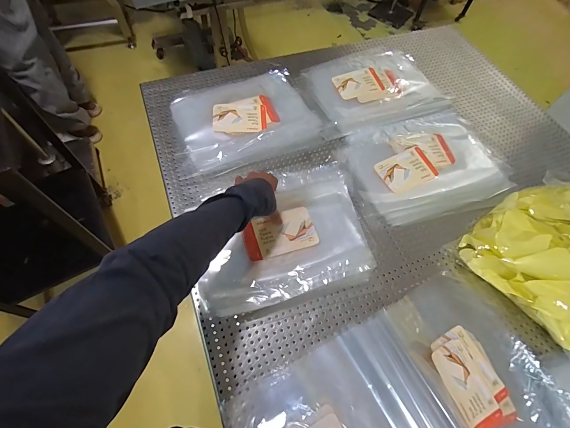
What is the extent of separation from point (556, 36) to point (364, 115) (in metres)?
2.091

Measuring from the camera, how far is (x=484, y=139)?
0.788 meters

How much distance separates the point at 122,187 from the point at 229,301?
4.427 feet

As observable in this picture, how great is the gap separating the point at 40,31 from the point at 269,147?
1292 mm

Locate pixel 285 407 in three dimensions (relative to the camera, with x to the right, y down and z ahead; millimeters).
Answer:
(1, 312, 484)

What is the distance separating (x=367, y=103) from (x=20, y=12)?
4.538 ft

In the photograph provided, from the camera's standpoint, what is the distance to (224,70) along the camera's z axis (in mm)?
865

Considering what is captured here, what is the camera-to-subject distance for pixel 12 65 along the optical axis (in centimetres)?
121.1

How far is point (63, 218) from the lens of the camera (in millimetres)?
1162

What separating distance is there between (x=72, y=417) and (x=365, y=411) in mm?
455

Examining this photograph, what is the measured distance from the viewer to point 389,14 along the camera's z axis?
237.9 cm

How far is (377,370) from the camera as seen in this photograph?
0.518m

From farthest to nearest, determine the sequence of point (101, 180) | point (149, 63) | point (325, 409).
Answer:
point (149, 63)
point (101, 180)
point (325, 409)

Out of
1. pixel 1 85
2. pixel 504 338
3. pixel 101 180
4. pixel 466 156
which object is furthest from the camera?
pixel 101 180

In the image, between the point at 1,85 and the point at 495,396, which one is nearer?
the point at 495,396

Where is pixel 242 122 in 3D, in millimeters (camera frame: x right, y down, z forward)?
(-104, -223, 732)

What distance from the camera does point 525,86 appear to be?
2139mm

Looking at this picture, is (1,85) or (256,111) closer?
(256,111)

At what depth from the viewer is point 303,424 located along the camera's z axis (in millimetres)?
475

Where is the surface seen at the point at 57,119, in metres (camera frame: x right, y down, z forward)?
(-1.119, -0.463, 1.476)

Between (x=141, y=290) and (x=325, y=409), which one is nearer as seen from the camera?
(x=141, y=290)

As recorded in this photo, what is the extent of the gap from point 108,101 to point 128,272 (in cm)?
193.2

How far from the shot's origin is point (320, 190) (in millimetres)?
644
